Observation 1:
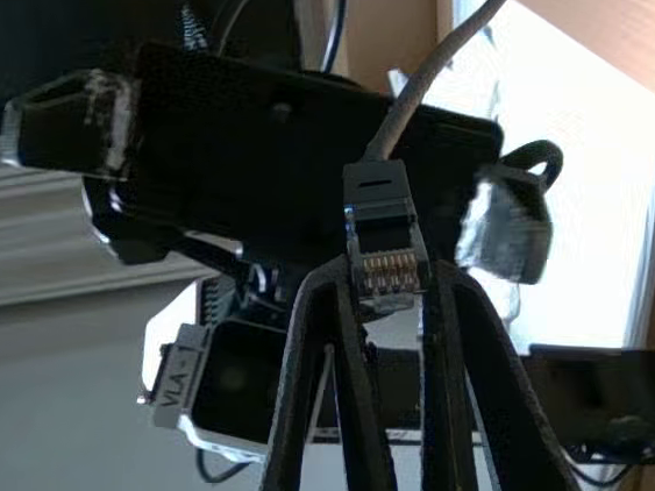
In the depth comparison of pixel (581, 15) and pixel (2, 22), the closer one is pixel (581, 15).
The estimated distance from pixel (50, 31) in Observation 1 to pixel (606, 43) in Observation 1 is 236.3 cm.
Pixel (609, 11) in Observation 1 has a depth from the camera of 76.5 cm.
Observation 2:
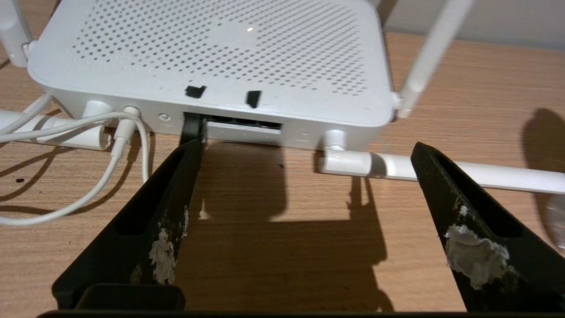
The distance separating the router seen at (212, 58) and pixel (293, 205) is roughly 9.7 cm.
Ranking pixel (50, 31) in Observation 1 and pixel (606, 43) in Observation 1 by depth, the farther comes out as pixel (50, 31) in Observation 1.
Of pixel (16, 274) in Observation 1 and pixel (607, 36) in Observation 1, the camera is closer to pixel (607, 36) in Observation 1.
